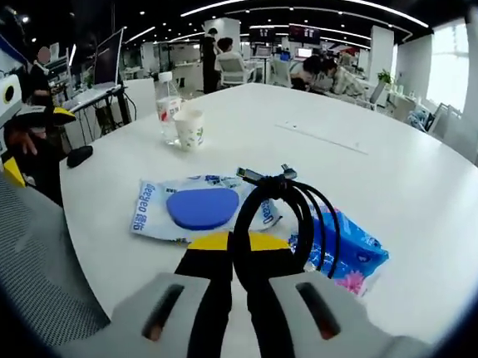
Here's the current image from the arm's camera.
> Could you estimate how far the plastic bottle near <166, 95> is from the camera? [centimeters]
It's about 36.7 centimeters away.
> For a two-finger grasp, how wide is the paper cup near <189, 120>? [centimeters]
Approximately 5.9 centimeters.
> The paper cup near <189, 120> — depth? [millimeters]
Roughly 353 millimeters from the viewpoint.
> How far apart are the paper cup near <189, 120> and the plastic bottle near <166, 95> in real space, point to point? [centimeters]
They're about 9.2 centimeters apart.
